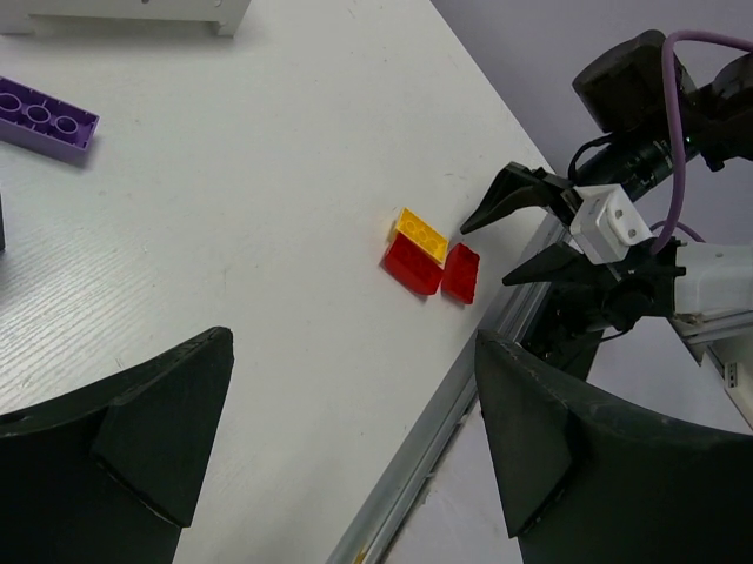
Question: If the arm must approach the purple brick near (x=38, y=122) from the side without crossing over the red lego near (x=461, y=267) in the image, should it come from the left or right?
Answer: left

Question: Which arrow key, right or left, moves a cursor on this image from the red lego near (x=461, y=267) toward the purple brick near (x=38, y=122)?
Answer: left

Question: Would the red lego near (x=461, y=267) need a longer hook than the purple brick near (x=38, y=122) to pull it in to the camera?
Answer: yes

Question: Plotting raw top-origin pixel (x, y) centers on a standard y-up chart, which point sits nearer the chart's bottom, the red lego near (x=461, y=267) or the purple brick near (x=38, y=122)?
Answer: the purple brick

Question: Suppose a radar at the camera lens pinged once. Would the echo off the red lego near (x=461, y=267) arrive before the echo off the purple brick near (x=38, y=122)?
Answer: no

